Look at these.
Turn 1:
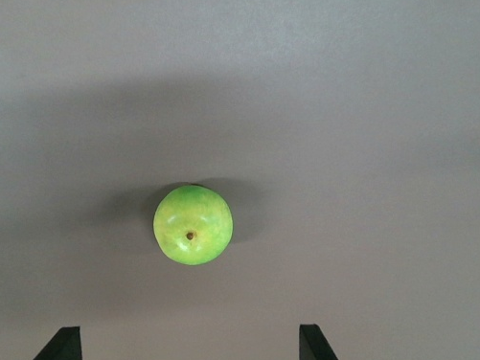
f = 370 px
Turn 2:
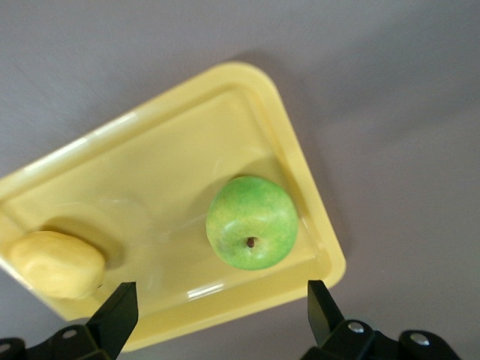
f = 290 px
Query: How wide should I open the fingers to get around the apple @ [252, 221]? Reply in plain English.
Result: For the apple @ [252, 221], the width is 78 mm.
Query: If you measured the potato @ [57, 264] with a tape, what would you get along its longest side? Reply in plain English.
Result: The longest side of the potato @ [57, 264] is approximately 98 mm.
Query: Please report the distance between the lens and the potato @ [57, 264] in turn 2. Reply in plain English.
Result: The potato @ [57, 264] in turn 2 sits 287 mm from the camera.
